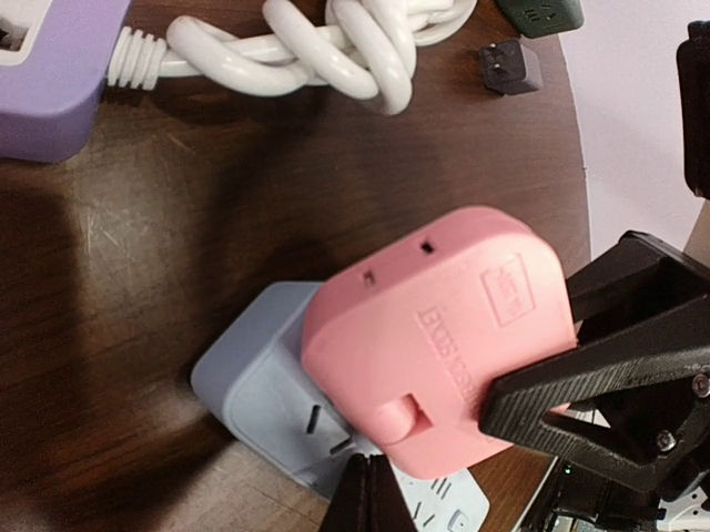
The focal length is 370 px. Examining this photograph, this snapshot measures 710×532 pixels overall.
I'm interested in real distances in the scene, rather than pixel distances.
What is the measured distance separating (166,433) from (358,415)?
5.3cm

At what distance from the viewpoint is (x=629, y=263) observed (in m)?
0.099

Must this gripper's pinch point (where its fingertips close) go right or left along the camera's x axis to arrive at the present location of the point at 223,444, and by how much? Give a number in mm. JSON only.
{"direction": "left", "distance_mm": 42}

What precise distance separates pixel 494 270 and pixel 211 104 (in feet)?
0.274

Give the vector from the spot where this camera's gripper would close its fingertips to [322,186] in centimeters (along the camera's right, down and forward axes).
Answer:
(-1.5, -8.2, 2.5)

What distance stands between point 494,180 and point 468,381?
16.0 centimetres

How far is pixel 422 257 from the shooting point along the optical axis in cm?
6.8

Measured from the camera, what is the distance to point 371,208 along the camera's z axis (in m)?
0.135

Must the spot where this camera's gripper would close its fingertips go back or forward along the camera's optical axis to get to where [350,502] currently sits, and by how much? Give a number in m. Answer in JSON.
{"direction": "back", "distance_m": 0.025}

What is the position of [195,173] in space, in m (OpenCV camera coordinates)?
(-0.044, -0.027, 0.088)

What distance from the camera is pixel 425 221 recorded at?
0.517 ft

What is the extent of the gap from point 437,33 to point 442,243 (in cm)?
10.6

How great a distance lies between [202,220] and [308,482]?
0.073m

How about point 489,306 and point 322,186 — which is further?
point 322,186

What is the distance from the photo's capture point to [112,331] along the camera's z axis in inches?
2.93

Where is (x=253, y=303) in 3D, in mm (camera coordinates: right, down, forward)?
(-31, 7, 100)

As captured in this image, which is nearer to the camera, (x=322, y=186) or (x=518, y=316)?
(x=518, y=316)

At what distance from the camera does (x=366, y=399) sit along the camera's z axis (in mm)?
76

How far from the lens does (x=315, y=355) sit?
2.80 inches

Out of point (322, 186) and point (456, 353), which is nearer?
point (456, 353)

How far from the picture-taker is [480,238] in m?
0.065

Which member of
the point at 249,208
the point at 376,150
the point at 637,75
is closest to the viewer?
the point at 249,208

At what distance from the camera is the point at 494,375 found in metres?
0.077

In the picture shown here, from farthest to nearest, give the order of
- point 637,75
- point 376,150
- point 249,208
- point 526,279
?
point 637,75, point 376,150, point 249,208, point 526,279

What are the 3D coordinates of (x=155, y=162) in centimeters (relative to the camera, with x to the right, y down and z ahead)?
(-5.2, -2.8, 8.0)

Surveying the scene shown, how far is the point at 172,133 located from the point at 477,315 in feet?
0.277

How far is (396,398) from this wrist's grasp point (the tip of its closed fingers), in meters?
0.032
